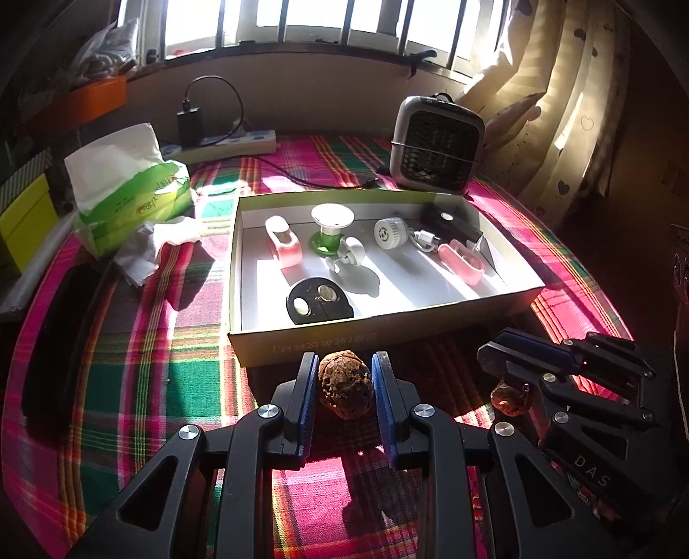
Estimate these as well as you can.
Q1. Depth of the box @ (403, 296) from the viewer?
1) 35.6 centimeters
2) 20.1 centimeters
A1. 2)

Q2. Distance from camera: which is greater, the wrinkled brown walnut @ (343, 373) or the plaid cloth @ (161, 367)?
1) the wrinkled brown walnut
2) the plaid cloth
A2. 2)

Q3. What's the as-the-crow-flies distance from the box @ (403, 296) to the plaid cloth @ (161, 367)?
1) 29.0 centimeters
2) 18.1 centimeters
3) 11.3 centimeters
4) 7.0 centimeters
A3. 2)

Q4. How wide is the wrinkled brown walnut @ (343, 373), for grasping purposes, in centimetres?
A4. 2.1 centimeters

